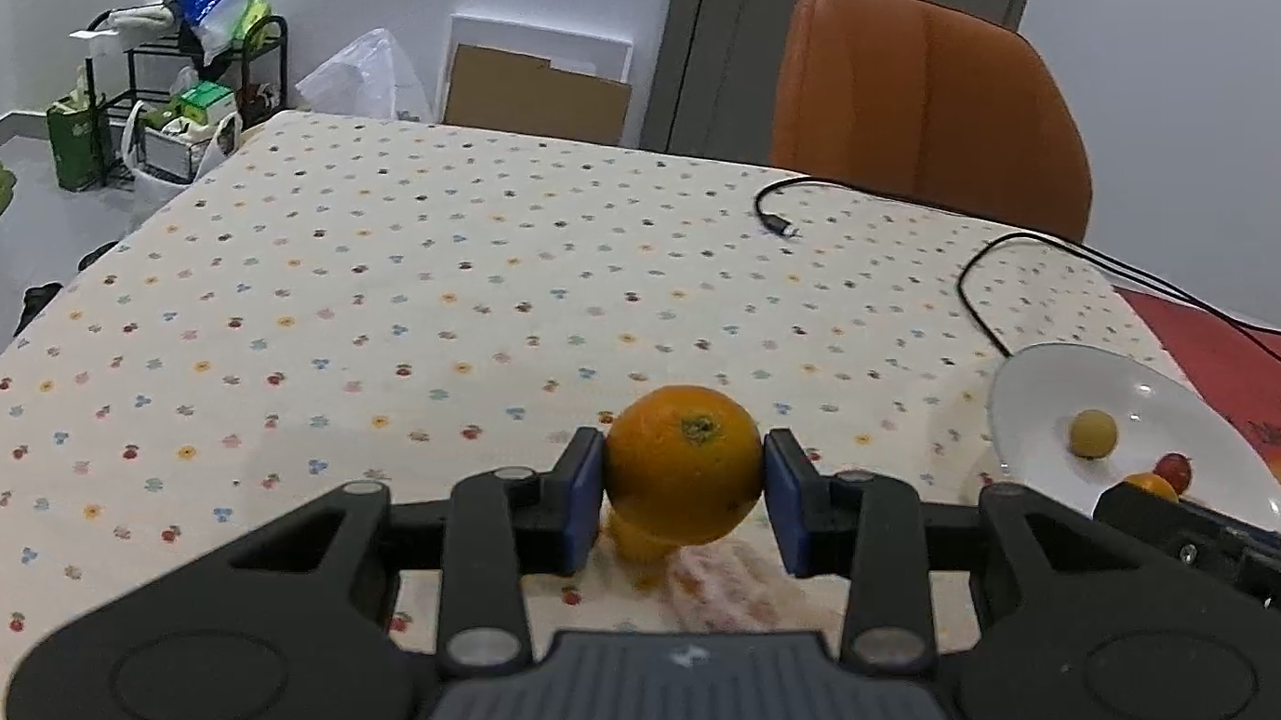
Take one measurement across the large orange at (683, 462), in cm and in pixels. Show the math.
Physical size ≈ 3.3 cm
Edges: (683, 385), (683, 544)
Apparent size = 544 - 385 = 159 px
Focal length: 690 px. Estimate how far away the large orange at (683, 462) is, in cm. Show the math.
Depth = focal length · physical size / apparent size = 690 · 3.3 / 159 = 14.3 cm
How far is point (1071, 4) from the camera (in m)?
1.380
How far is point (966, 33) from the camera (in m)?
0.722
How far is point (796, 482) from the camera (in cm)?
11.4
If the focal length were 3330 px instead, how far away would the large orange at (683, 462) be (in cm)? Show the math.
Depth = focal length · physical size / apparent size = 3330 · 3.3 / 159 = 69.1 cm
